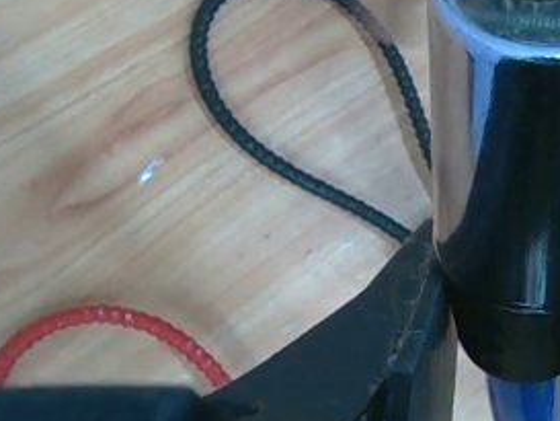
<question>depth of the point at 534,60</question>
<answer>7.9 cm.</answer>
<question>distance camera the chrome lock cylinder seen at 546,103</question>
<answer>8.2 cm.</answer>
<question>Which sits closer to the camera, the point at 466,374 or the point at 522,282, in this frame?</question>
<answer>The point at 522,282.</answer>
<question>distance camera the point at 325,218</question>
<answer>30.2 cm.</answer>
<question>how far the chrome lock cylinder seen at 546,103 from the point at 277,380</question>
<answer>3.6 cm.</answer>
